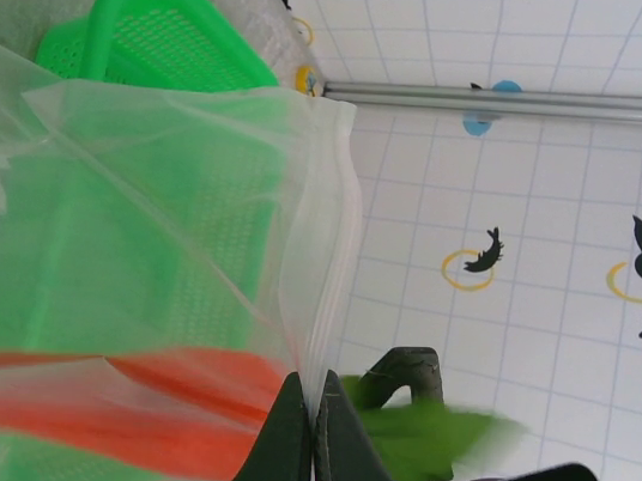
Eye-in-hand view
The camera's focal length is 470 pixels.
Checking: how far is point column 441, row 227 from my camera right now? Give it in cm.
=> 79.9 cm
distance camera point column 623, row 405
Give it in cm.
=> 67.4 cm
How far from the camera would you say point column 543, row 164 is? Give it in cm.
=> 77.4 cm
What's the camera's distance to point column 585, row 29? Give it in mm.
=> 613 mm
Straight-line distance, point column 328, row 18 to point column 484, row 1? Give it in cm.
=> 22.5 cm
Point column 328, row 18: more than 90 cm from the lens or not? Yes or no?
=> no
